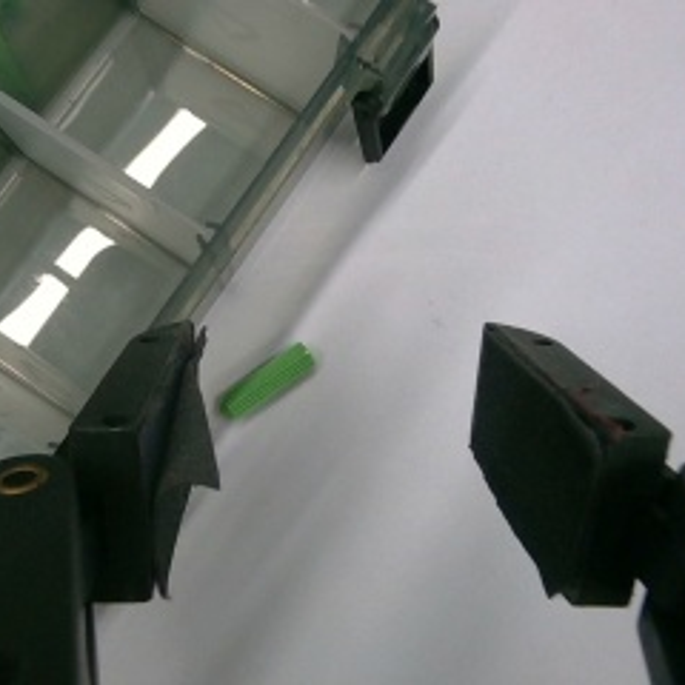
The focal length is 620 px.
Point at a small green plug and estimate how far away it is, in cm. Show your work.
Pixel: (269, 383)
Edge pixels: (224, 415), (309, 352)
Size in the image = √((309 - 224)² + (415 - 352)²) = 106 px
Real size ≈ 2.5 cm
Depth = focal length × real size / size in the image = 620 × 2.5 / 106 = 14.6 cm
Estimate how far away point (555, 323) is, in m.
0.16
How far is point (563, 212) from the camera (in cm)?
16.1
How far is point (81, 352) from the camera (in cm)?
15.2
